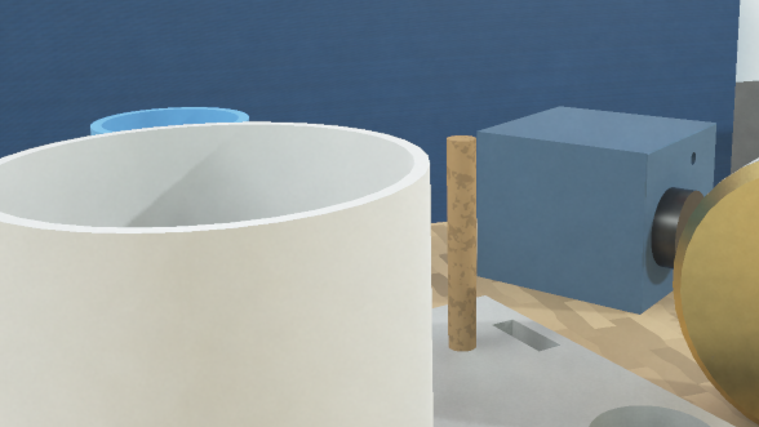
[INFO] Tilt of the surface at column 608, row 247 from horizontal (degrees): 90 degrees
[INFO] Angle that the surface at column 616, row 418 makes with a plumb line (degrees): 0 degrees
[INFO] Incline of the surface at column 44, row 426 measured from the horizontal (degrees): 90 degrees
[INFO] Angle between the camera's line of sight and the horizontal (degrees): 16 degrees
